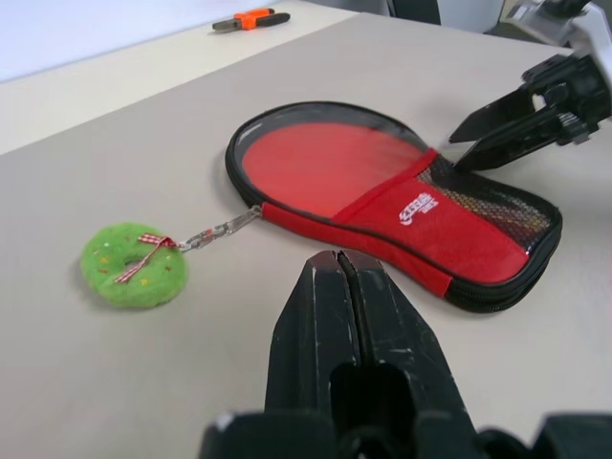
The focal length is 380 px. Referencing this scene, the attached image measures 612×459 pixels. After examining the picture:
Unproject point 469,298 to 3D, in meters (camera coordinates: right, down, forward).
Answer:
(0.098, 0.039, 0.224)

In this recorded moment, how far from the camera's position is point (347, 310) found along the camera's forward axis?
0.067 metres

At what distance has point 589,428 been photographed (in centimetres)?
5.1

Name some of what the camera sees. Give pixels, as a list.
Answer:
- mesh [483,205]

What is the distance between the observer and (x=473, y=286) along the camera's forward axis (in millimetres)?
223

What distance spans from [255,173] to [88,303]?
155mm

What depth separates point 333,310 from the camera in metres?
0.067

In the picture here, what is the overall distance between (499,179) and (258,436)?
0.336 m

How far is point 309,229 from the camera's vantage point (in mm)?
268

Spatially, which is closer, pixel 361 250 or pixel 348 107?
pixel 361 250

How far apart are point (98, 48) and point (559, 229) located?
65.4 cm

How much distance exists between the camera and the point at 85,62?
0.569 m

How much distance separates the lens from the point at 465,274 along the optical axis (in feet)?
0.750

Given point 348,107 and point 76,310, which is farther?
point 348,107

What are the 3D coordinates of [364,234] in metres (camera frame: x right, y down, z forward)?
(0.041, 0.001, 0.256)

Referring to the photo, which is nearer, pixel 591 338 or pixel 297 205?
pixel 591 338

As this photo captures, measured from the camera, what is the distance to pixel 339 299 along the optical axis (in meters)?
0.069

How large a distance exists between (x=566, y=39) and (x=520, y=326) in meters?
0.203
